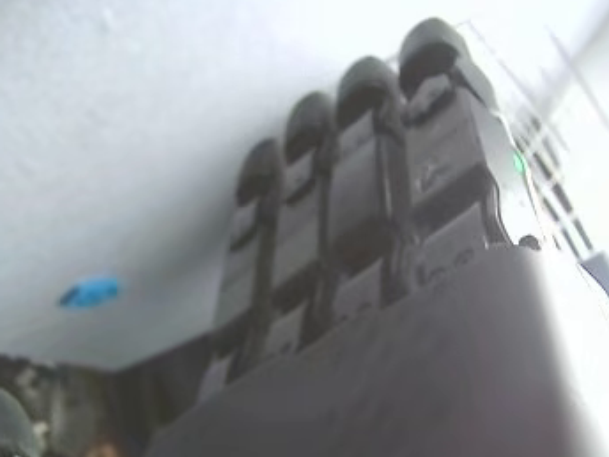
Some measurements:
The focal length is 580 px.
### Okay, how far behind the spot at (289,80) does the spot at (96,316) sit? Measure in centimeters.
25.0

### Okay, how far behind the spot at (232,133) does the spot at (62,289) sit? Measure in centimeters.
11.6

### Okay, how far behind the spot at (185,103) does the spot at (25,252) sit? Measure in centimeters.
7.7

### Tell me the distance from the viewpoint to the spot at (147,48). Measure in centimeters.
26.9

